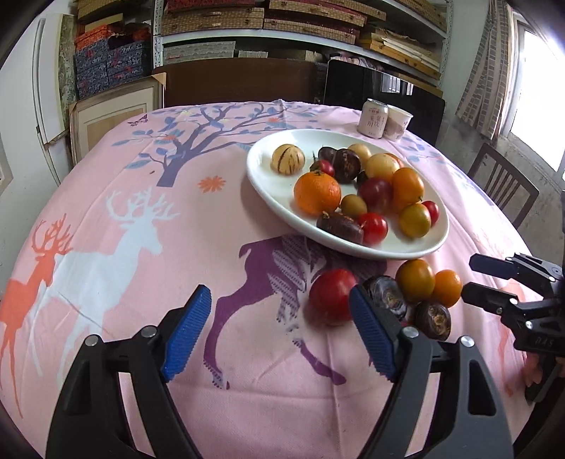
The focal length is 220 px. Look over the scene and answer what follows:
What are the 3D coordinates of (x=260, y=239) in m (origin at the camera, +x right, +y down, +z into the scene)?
(-0.017, 0.007, 0.196)

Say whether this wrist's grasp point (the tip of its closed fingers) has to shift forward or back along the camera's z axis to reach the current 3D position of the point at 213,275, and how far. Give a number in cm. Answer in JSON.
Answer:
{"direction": "forward", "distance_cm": 3.4}

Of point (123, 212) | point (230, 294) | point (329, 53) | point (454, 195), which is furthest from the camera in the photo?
point (329, 53)

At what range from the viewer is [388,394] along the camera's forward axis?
105mm

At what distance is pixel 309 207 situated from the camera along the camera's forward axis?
0.644 ft

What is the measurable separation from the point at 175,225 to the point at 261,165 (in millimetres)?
121

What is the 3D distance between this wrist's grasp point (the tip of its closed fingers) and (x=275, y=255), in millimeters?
58

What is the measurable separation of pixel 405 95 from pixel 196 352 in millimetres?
1559

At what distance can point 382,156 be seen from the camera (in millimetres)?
223

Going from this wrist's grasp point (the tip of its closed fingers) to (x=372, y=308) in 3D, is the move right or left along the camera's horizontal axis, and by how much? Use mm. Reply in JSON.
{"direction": "right", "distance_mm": 43}

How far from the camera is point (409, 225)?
0.193 metres

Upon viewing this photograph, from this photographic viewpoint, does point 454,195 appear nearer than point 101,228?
No

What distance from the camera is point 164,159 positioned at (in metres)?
0.283

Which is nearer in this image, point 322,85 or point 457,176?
point 457,176

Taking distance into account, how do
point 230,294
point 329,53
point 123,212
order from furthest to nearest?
point 329,53
point 123,212
point 230,294

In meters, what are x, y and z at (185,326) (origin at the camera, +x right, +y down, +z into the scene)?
(-0.041, 0.041, 0.083)

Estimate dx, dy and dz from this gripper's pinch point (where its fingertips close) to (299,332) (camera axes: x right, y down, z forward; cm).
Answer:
(1.4, 3.5, 0.9)

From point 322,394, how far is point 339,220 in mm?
126

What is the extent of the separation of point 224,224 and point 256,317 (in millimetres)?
97

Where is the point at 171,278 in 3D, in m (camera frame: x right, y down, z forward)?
(-0.087, 0.036, 0.156)

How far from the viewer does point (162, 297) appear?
143 mm

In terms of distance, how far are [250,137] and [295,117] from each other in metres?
0.172

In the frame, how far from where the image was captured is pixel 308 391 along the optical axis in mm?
110

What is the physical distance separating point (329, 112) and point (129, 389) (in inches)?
27.09

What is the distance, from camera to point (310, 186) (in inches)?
7.53

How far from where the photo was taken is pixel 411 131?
46.22 inches

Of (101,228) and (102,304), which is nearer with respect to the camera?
(102,304)
